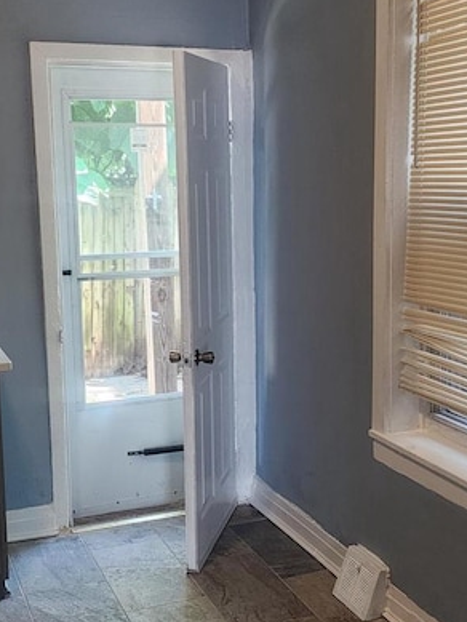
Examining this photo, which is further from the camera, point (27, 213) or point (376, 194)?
point (27, 213)

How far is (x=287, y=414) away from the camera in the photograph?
3824 mm

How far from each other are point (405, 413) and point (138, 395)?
1.47 metres

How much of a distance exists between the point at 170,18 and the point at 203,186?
0.83m

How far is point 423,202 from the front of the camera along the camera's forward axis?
2.84 meters

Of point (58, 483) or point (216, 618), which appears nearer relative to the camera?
point (216, 618)

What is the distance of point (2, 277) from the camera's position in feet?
12.3

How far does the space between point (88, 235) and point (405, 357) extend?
1589 millimetres

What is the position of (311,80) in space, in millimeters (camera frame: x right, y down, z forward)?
(286, -844, 3425)

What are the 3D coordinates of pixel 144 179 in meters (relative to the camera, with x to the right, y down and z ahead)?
(-0.37, -0.56, 4.00)

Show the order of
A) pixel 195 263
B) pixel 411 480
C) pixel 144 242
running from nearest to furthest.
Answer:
1. pixel 411 480
2. pixel 195 263
3. pixel 144 242

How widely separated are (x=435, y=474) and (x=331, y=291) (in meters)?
0.87

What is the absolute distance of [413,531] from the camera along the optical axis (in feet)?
9.52

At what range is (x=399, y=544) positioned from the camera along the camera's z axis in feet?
9.82

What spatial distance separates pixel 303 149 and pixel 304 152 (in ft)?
0.06

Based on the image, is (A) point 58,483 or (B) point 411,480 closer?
(B) point 411,480

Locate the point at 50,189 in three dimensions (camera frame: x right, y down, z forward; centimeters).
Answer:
(-72, -48, 375)

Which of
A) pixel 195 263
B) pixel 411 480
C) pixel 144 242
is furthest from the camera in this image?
pixel 144 242

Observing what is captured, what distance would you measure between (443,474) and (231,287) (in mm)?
1507

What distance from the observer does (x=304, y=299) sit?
359 centimetres

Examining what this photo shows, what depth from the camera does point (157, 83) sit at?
3.95 meters

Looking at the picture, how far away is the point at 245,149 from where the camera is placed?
158 inches

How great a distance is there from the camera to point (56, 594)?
337cm
